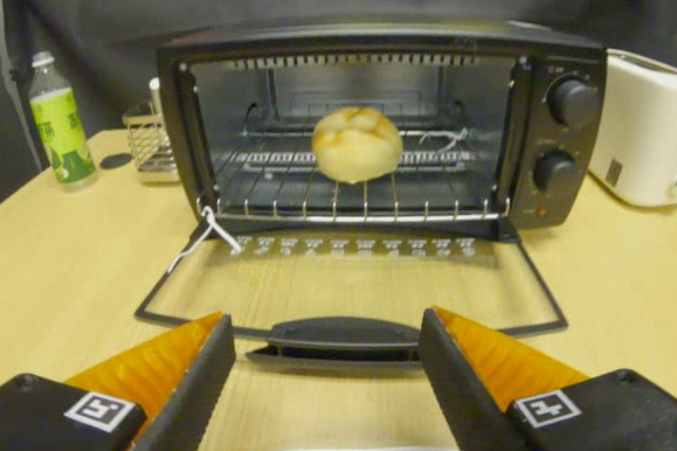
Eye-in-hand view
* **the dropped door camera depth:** 258 millimetres.
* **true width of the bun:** 66 millimetres.
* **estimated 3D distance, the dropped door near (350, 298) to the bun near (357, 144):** 125 millimetres.
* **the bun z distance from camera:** 264 millimetres.
